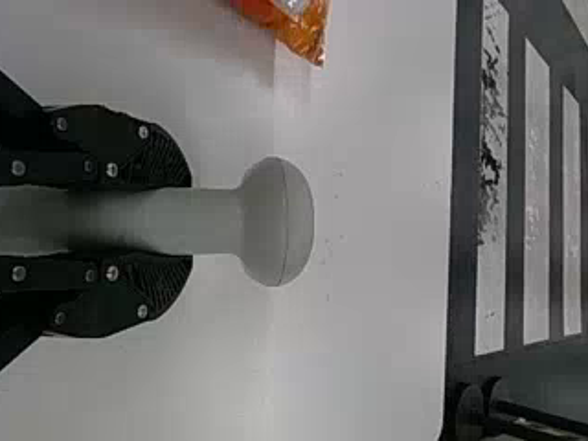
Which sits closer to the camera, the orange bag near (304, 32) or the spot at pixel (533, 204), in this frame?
orange bag near (304, 32)
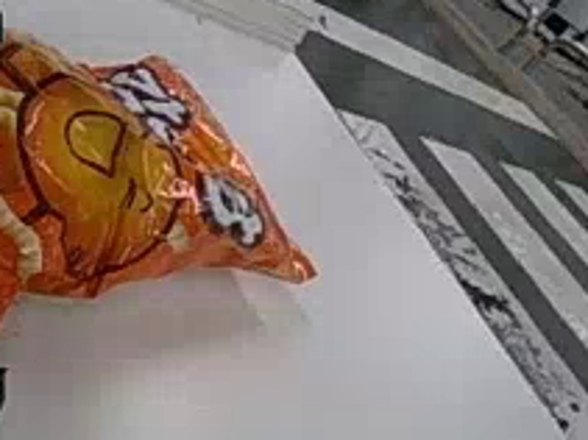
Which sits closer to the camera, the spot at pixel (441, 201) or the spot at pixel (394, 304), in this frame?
spot at pixel (394, 304)
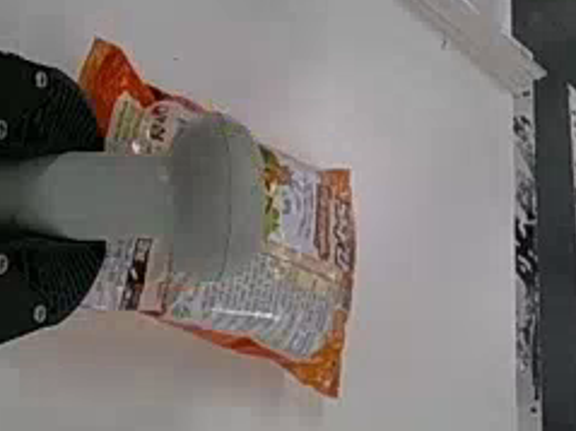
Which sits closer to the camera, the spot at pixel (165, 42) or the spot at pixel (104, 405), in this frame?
spot at pixel (104, 405)
